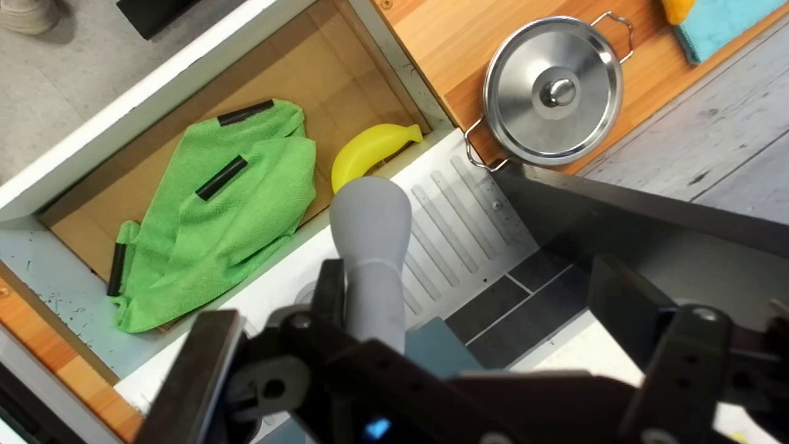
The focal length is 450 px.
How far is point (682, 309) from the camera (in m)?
0.12
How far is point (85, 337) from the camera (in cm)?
35.3
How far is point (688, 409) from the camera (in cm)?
7.7
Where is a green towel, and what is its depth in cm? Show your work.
Pixel: (201, 242)
Edge pixels: (139, 331), (292, 104)
Apparent span = √((292 - 139)² + (331 - 104)²) = 274 px
Physical span ≈ 24.1 cm
Distance from the camera = focal length · physical span / apparent span = 450 · 24.1 / 274 = 39.6 cm
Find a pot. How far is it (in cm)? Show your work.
Pixel: (551, 88)
Edge pixels: (487, 68), (616, 115)
Apparent span = √((616 - 487)² + (115 - 68)²) = 137 px
Physical span ≈ 9.8 cm
Distance from the camera = focal length · physical span / apparent span = 450 · 9.8 / 137 = 32.2 cm
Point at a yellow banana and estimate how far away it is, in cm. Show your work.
Pixel: (384, 137)
Edge pixels: (332, 172), (407, 127)
Apparent span = √((407 - 332)² + (172 - 127)²) = 87 px
Physical span ≈ 7.9 cm
Distance from the camera = focal length · physical span / apparent span = 450 · 7.9 / 87 = 40.9 cm
